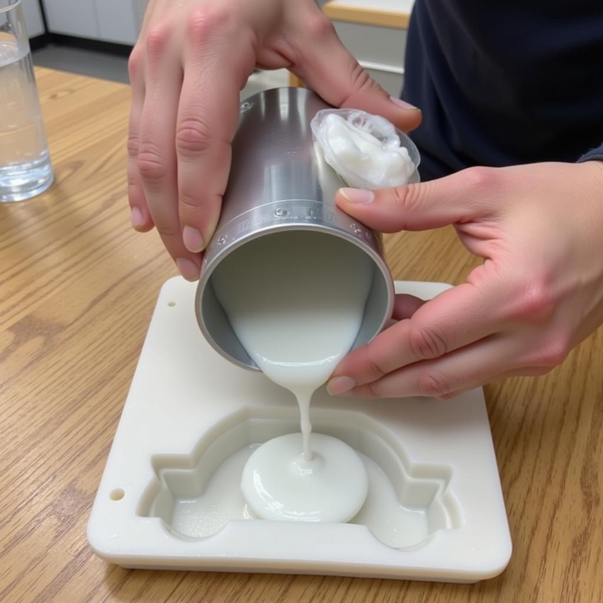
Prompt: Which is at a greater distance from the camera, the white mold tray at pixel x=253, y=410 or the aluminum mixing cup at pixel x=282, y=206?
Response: white mold tray

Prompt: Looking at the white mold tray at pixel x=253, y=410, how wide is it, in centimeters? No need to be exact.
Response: 18

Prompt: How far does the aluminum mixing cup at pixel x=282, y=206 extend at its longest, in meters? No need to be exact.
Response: 0.12

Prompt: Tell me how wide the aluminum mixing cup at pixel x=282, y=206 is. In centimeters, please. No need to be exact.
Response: 7

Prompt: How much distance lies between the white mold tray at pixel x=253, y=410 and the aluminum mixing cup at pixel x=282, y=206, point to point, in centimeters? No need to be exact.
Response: 12

